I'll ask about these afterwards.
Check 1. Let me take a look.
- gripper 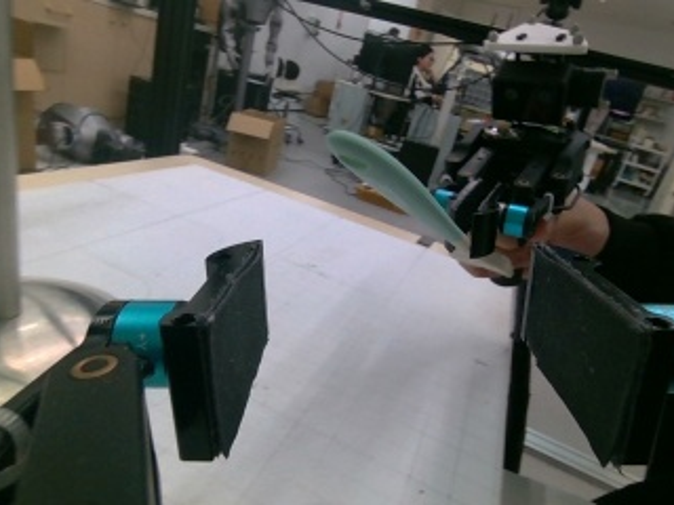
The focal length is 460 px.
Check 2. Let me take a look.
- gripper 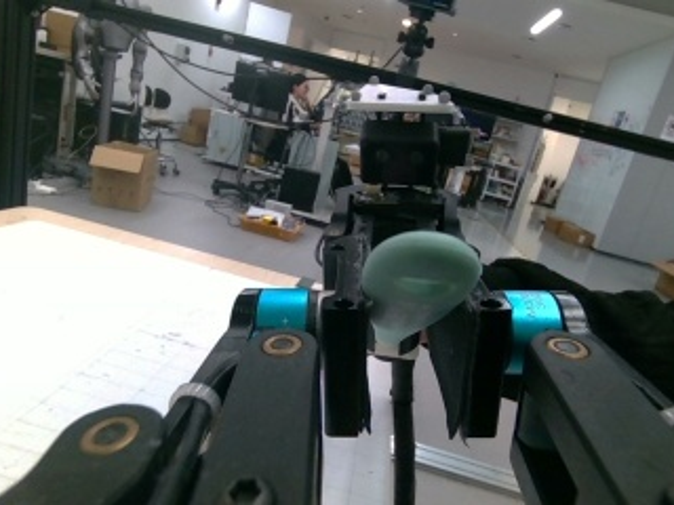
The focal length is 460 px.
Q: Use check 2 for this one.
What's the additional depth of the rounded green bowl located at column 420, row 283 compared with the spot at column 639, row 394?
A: 25 mm
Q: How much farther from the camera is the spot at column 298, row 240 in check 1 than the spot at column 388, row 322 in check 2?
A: 441 mm
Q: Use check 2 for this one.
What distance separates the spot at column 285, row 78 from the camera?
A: 3504 mm
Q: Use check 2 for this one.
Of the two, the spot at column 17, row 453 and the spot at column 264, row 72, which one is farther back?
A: the spot at column 264, row 72
